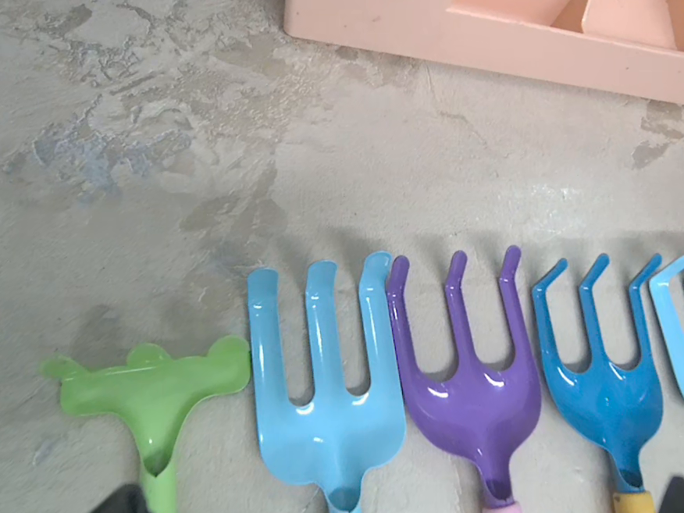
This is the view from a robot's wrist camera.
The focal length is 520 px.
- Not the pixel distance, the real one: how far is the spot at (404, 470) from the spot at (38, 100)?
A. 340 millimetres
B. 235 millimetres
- B
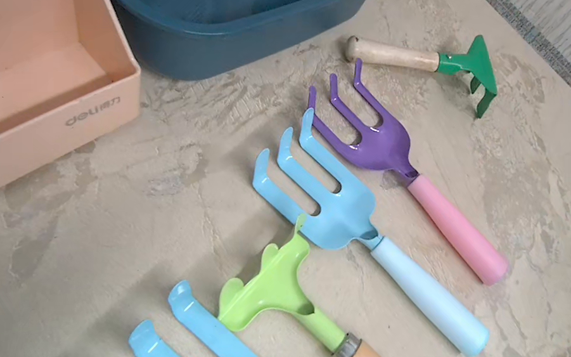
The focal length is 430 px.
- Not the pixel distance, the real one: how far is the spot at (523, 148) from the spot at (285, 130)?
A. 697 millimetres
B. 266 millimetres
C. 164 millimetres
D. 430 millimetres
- B
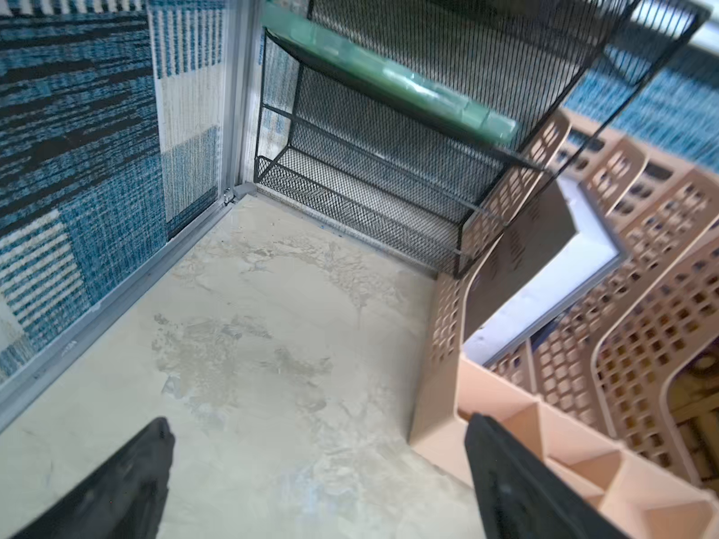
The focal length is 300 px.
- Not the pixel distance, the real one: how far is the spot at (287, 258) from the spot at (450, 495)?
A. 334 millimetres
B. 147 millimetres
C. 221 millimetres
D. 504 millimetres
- A
